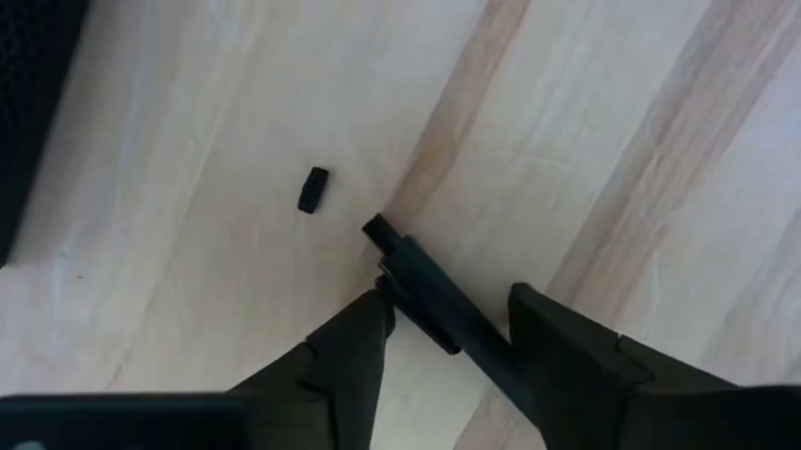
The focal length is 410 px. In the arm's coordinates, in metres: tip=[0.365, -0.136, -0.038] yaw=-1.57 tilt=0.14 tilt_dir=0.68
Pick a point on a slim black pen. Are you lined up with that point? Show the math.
Slim black pen: pixel (419, 281)
Going straight down, the gripper lands at: (441, 300)
Gap right in the picture ≈ -0.005 m
Gap up in the picture ≈ 0.008 m
Picture right, in the arm's axes = (cos(yaw), sin(yaw)) = (cos(-1.57), sin(-1.57)) = (0.001, -1.000)
Picture up, in the arm's axes = (-sin(yaw), cos(yaw)) = (1.000, 0.001)
Move = gap right × picture right + gap up × picture up = -0.005 × (0.001, -1.000) + 0.008 × (1.000, 0.001) = (0.008, 0.005) m
Goal = tip + move = (0.365, -0.136) + (0.008, 0.005) = (0.373, -0.131) m
Distance to move = √(0.008² + 0.005²) = 0.009 m
Lined up (within 0.02 m)? 0.009 < 0.02, so yes
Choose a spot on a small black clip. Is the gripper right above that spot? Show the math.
Small black clip: pixel (313, 189)
Going straight down, the gripper lands at: (441, 300)
Gap right in the picture ≈ -0.031 m
Gap up in the picture ≈ 0.031 m
Picture right, in the arm's axes = (cos(yaw), sin(yaw)) = (cos(-1.57), sin(-1.57)) = (0.001, -1.000)
Picture up, in the arm's axes = (-sin(yaw), cos(yaw)) = (1.000, 0.001)
Move = gap right × picture right + gap up × picture up = -0.031 × (0.001, -1.000) + 0.031 × (1.000, 0.001) = (0.031, 0.031) m
Goal = tip + move = (0.365, -0.136) + (0.031, 0.031) = (0.396, -0.105) m
Distance to move = √(0.031² + 0.031²) = 0.044 m
Lined up (within 0.02 m)? 0.044 ≥ 0.02, so no
